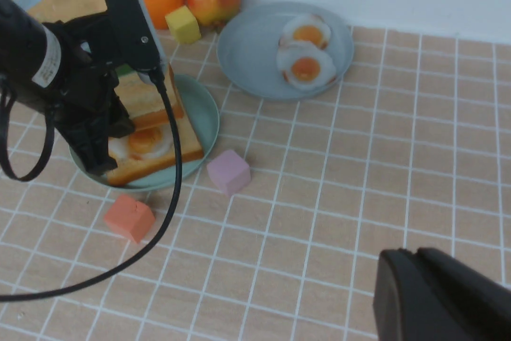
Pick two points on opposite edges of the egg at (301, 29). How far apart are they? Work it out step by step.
Actual size ≈ 6.8 cm
Edges: (283, 28), (331, 33)
Apparent size = √((331 − 283)² + (33 − 28)²) = 48 px
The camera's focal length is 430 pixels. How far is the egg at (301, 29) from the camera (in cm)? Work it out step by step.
Depth = focal length × actual size / apparent size = 430 × 6.8 / 48 = 60.9 cm
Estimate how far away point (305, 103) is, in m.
0.562
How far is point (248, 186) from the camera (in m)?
0.502
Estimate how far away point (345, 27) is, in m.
0.608
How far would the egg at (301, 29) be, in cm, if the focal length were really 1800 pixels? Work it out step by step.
Depth = focal length × actual size / apparent size = 1800 × 6.8 / 48 = 255.0 cm
